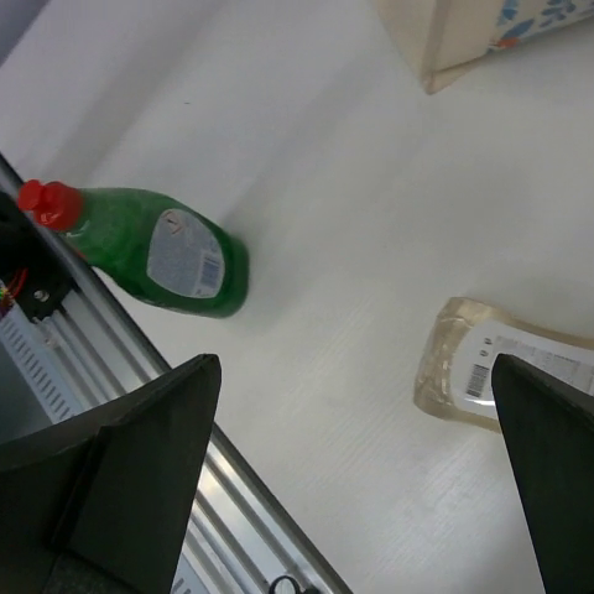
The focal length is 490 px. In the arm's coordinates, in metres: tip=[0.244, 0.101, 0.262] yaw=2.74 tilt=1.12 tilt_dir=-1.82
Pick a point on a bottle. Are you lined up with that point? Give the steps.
Bottle: pixel (170, 256)
Going straight down, the gripper lands at: (448, 392)
Offset right in the picture: about -0.201 m
Offset up in the picture: about 0.106 m
Picture right, in the arm's axes = (cos(yaw), sin(yaw)) = (cos(2.74), sin(2.74)) = (-0.920, 0.391)
Picture up, in the arm's axes = (-sin(yaw), cos(yaw)) = (-0.391, -0.920)
Move = offset right * picture right + offset up * picture up = -0.201 * (-0.920, 0.391) + 0.106 * (-0.391, -0.920) = (0.143, -0.176) m
New position = tip + move = (0.244, 0.101) + (0.143, -0.176) = (0.387, -0.075) m
Length of the move = sqrt(0.143^2 + (-0.176)^2) = 0.227 m
Lined up (within 0.02 m)? 0.227 >= 0.02, so no
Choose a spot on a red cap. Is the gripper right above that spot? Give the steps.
Red cap: pixel (53, 203)
Going straight down, the gripper lands at: (448, 392)
Offset right in the picture: about -0.215 m
Offset up in the picture: about 0.113 m
Picture right, in the arm's axes = (cos(yaw), sin(yaw)) = (cos(2.74), sin(2.74)) = (-0.920, 0.391)
Picture up, in the arm's axes = (-sin(yaw), cos(yaw)) = (-0.391, -0.920)
Move = offset right * picture right + offset up * picture up = -0.215 * (-0.920, 0.391) + 0.113 * (-0.391, -0.920) = (0.154, -0.188) m
New position = tip + move = (0.244, 0.101) + (0.154, -0.188) = (0.398, -0.087) m
Length of the move = sqrt(0.154^2 + (-0.188)^2) = 0.243 m
Lined up (within 0.02 m)? 0.243 >= 0.02, so no
